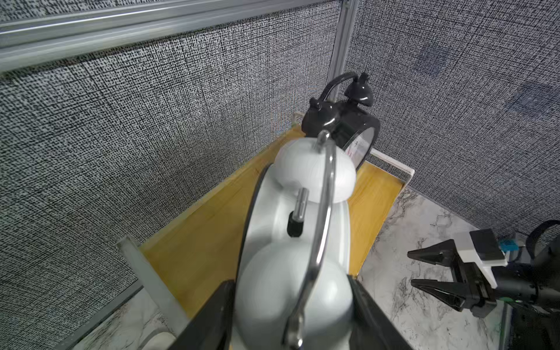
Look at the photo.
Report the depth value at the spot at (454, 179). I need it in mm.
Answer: About 659 mm.
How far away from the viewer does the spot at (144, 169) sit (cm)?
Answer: Looks like 41.7 cm.
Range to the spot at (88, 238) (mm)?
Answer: I'd estimate 389 mm.
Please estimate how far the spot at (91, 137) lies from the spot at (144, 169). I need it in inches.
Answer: They're about 4.3 in apart.
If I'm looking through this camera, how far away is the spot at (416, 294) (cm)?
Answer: It's roughly 49.5 cm from the lens.
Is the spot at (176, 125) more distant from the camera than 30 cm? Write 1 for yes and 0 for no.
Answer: 1
